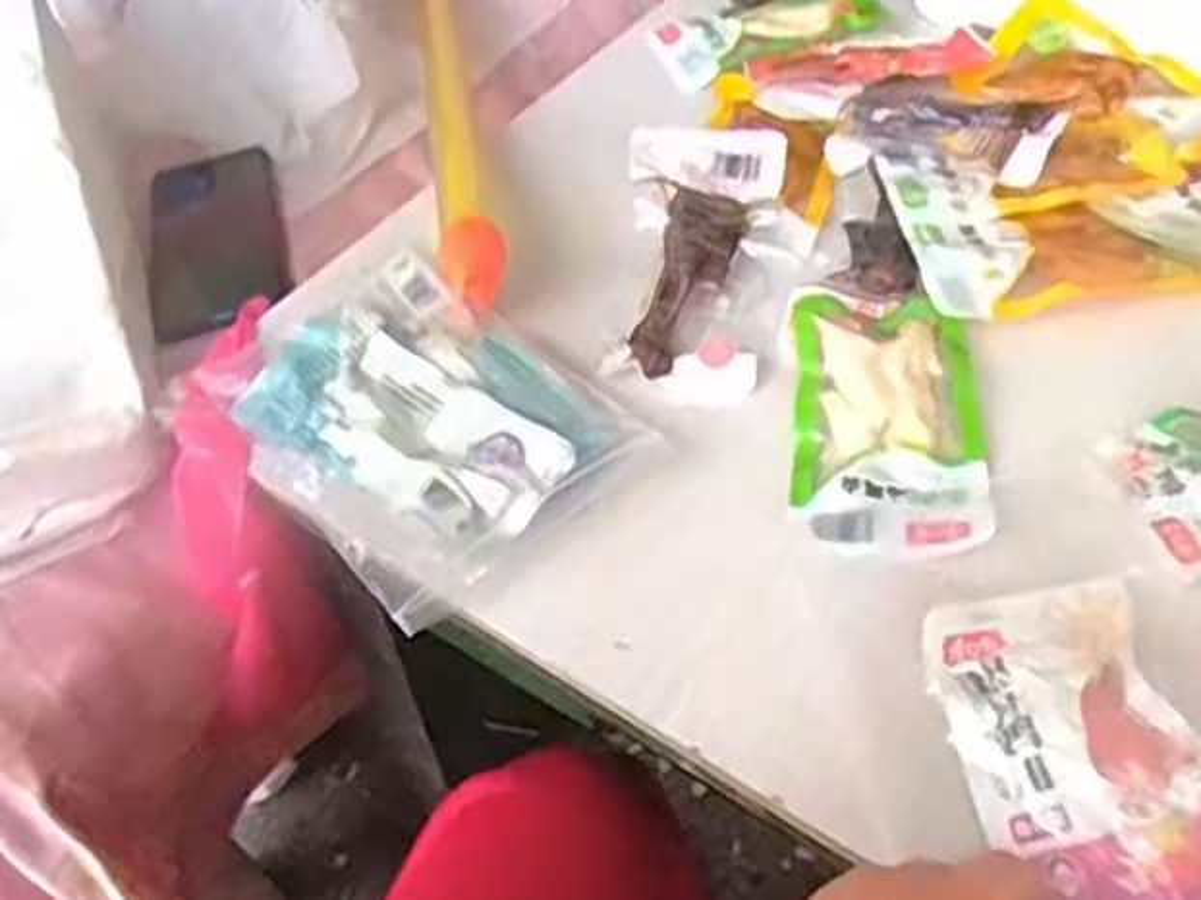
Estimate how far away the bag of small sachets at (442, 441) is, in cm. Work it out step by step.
Opposite edges: (259, 326), (492, 572)
Real size: about 15.2 cm
Size in the image = sqrt((492 - 259)^2 + (572 - 326)^2) = 339 px
Focal length: about 1220 px
Depth = focal length * real size / size in the image = 1220 * 15.2 / 339 = 54.7 cm
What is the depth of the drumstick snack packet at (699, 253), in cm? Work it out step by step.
Opposite edges: (707, 128), (707, 406)
Real size: about 13.9 cm
Size in the image = 406 - 128 = 278 px
Depth = focal length * real size / size in the image = 1220 * 13.9 / 278 = 61.0 cm
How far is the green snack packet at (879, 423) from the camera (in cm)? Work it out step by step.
Opposite edges: (908, 298), (908, 559)
Real size: about 11.3 cm
Size in the image = 559 - 298 = 261 px
Depth = focal length * real size / size in the image = 1220 * 11.3 / 261 = 52.8 cm
